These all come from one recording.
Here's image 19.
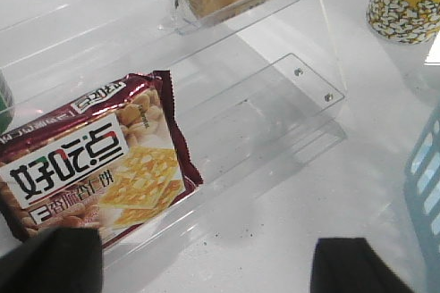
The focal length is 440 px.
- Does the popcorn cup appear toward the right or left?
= right
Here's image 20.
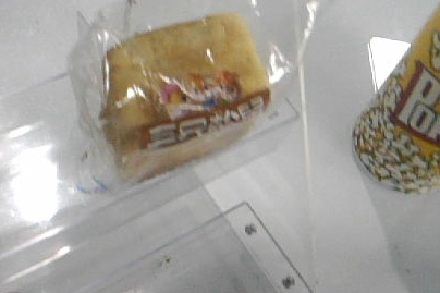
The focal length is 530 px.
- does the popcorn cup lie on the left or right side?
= right
